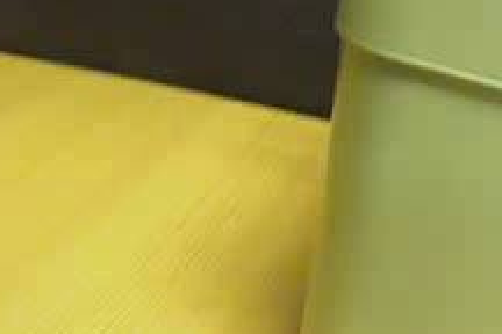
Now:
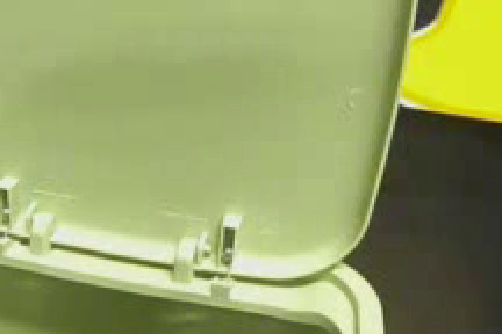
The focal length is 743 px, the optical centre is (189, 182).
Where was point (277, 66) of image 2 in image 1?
out of view
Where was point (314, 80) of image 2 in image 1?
out of view
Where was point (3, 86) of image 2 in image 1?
out of view
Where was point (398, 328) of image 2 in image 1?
out of view
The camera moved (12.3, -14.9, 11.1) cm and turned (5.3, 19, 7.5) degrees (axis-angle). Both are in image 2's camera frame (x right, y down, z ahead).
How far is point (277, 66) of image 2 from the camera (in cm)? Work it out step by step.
In image 1: out of view, so can't triangulate
Estimated depth ~ 24.8 cm
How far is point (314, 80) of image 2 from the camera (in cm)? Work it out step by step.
In image 1: out of view, so can't triangulate
Estimated depth ~ 24.6 cm
